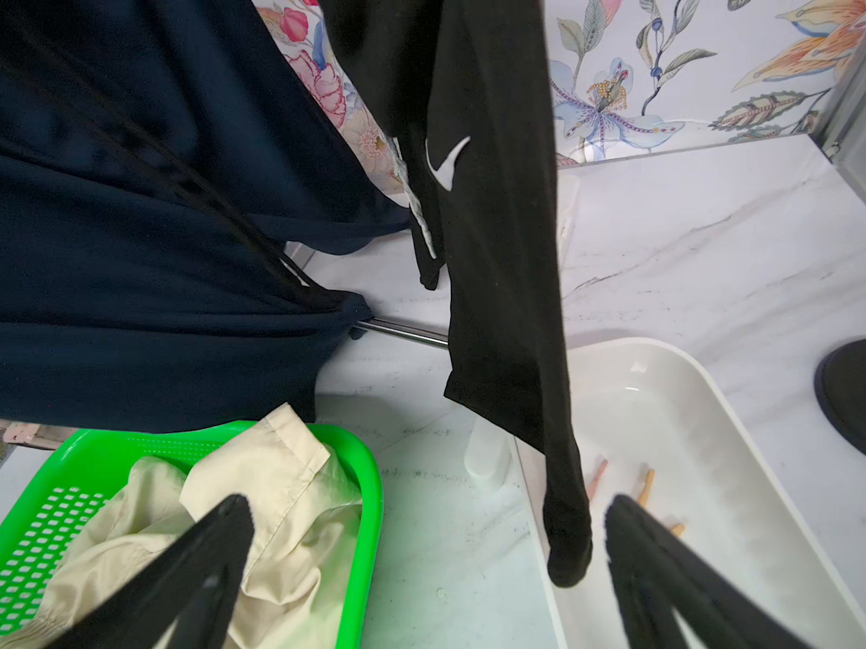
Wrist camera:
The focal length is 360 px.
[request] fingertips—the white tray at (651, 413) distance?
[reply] 12.7 inches
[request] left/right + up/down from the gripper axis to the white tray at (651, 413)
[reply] 8.2 inches right; 5.6 inches down
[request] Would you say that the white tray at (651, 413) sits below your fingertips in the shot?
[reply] no
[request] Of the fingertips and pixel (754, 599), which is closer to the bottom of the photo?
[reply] pixel (754, 599)
